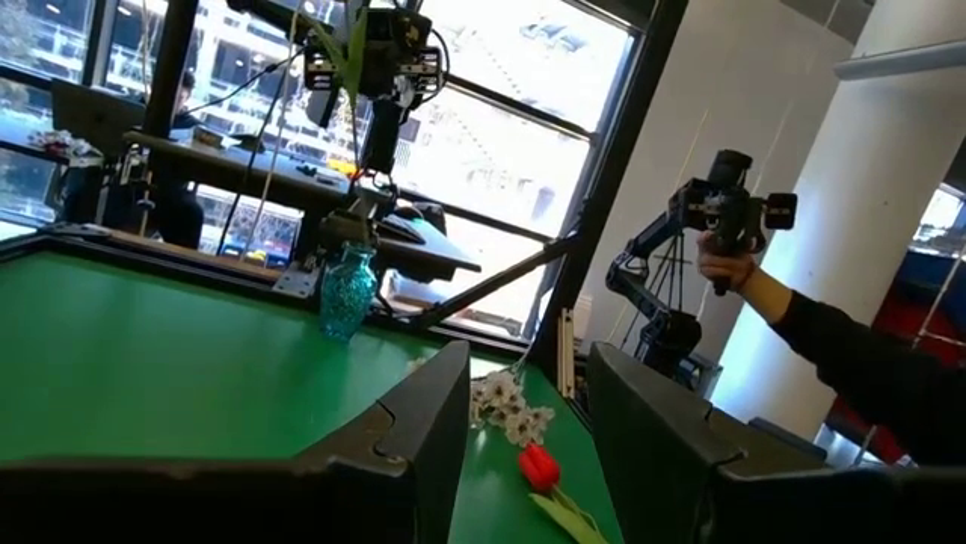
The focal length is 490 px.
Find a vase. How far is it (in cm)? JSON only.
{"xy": [350, 278], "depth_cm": 70.2}
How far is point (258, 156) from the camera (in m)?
1.20
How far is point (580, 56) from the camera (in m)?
3.43
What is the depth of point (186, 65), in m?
1.06
